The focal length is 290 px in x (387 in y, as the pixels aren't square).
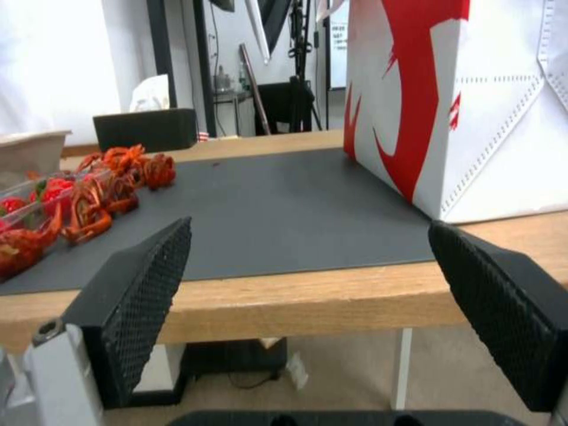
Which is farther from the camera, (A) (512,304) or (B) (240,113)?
(B) (240,113)

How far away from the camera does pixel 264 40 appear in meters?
1.25

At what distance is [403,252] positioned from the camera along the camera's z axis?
0.731 ft

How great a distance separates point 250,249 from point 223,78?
179.7 centimetres

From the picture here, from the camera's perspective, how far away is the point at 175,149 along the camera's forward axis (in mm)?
741

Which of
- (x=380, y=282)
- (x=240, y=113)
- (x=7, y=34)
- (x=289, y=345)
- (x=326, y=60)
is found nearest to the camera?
(x=380, y=282)

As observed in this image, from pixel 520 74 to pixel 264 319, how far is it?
0.25 meters

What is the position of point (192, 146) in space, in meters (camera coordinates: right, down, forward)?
(-0.252, -0.134, 0.773)

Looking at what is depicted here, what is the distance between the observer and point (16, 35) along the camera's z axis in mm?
761

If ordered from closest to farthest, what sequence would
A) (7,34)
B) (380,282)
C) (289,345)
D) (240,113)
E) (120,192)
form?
(380,282) < (120,192) < (7,34) < (289,345) < (240,113)

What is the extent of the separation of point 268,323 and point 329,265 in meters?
0.06

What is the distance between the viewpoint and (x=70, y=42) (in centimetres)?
74.0

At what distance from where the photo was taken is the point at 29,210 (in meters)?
0.28

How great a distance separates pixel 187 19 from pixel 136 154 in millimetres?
876

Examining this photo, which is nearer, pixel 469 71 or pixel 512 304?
pixel 512 304

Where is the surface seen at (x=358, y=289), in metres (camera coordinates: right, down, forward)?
(0.048, 0.039, 0.191)

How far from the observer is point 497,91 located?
0.761 feet

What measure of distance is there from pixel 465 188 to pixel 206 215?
261 millimetres

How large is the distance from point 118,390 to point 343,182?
0.34m

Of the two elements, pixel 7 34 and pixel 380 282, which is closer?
pixel 380 282

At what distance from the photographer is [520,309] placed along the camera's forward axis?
74 millimetres

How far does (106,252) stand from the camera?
0.903ft

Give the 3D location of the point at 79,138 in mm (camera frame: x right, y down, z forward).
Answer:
(-584, -158, 804)
